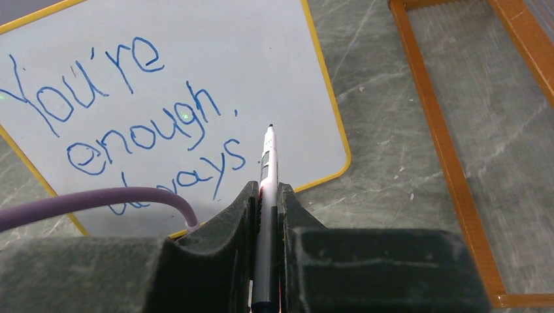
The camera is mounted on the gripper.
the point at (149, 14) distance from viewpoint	274 mm
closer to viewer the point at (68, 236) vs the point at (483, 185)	the point at (483, 185)
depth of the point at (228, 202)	358 mm
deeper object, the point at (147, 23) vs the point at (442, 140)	the point at (442, 140)
